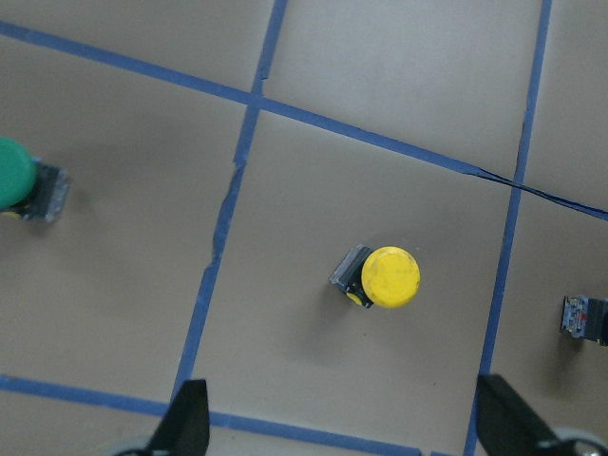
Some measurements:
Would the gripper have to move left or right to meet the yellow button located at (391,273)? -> Right.
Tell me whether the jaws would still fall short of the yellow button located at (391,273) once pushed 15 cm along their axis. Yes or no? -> No.
